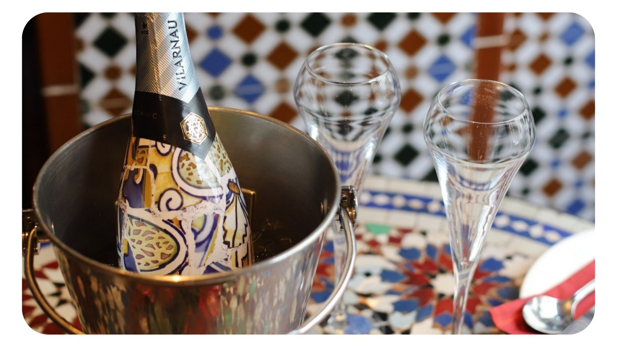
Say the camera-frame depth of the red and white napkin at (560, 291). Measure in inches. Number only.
30.6
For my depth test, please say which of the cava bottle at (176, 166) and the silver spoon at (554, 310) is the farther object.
silver spoon
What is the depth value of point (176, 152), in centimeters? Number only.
63.9
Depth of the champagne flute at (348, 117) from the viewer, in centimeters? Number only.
71.3
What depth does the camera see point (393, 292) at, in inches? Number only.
31.2
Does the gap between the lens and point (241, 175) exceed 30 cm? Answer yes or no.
Yes
